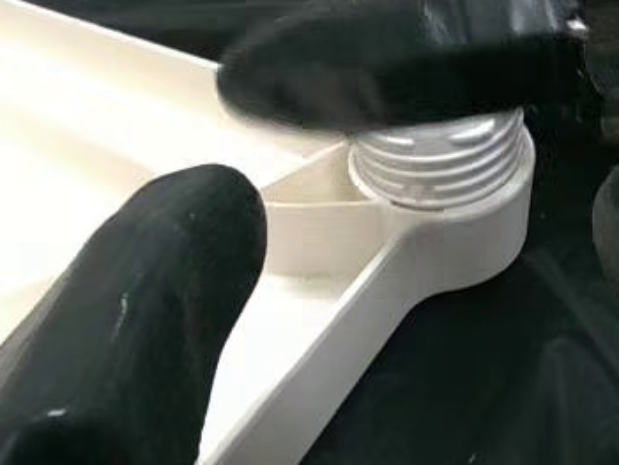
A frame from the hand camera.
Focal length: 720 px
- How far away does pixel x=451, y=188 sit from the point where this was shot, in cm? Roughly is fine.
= 16
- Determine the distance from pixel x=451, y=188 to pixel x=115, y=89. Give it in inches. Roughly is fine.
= 6
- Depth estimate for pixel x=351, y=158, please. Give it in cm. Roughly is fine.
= 17
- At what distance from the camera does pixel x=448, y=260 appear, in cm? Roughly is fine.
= 18
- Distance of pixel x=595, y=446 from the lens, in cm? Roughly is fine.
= 15
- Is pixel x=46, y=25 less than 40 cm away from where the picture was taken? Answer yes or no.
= yes
